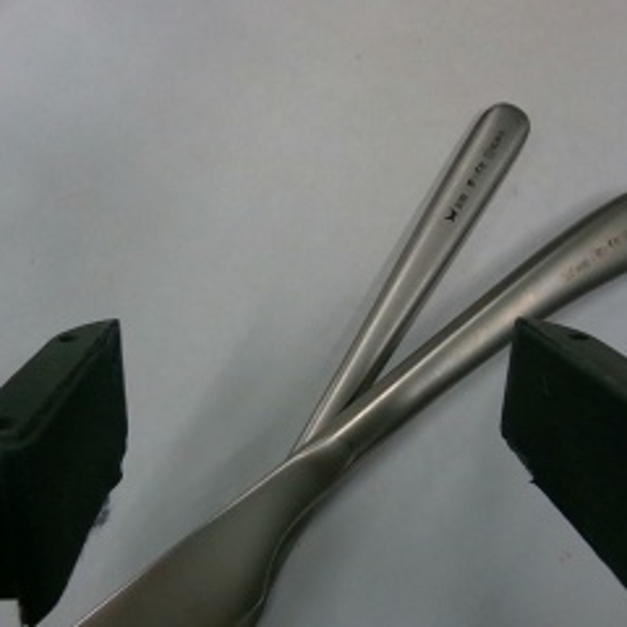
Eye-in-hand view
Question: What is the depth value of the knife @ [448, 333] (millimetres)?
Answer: ~141mm

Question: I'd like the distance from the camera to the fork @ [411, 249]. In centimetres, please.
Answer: ~14.6cm

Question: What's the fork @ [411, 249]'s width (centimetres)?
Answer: ~1.1cm

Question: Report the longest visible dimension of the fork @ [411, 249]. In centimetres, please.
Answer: ~10.6cm

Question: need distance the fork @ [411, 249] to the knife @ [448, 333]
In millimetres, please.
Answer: ~23mm

